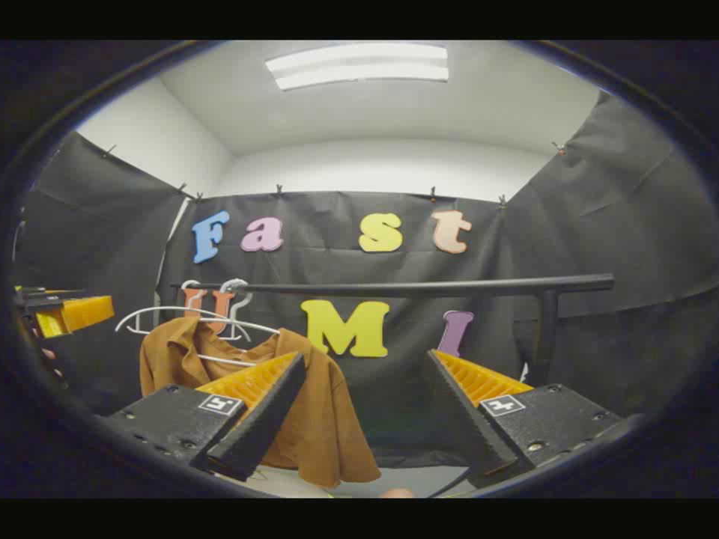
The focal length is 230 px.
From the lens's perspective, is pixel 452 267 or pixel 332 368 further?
pixel 452 267

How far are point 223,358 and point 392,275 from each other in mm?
745

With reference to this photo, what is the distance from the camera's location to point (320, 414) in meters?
0.313

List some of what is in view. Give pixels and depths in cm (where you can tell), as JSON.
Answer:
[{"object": "black rail", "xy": [424, 286]}, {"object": "brown shirt", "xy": [326, 418], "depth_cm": 31.2}, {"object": "upright post", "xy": [548, 329]}]

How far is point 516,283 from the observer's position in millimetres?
148

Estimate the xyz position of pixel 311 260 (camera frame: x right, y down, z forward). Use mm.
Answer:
(-211, -45, 984)

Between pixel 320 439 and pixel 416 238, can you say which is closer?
pixel 320 439

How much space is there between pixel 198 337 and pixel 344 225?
814 mm

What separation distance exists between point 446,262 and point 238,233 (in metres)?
0.969

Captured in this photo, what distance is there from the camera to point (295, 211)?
104.1 centimetres

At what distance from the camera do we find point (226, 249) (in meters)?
0.938

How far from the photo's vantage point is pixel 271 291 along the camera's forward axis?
12.45 inches

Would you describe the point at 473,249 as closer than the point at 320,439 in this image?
No

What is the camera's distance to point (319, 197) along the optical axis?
1.045 m

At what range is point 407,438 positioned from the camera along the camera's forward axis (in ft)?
2.543

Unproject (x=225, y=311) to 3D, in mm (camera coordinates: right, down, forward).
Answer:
(-610, 203, 878)

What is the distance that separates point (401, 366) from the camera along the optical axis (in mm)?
850

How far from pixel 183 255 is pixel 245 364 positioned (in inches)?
34.53
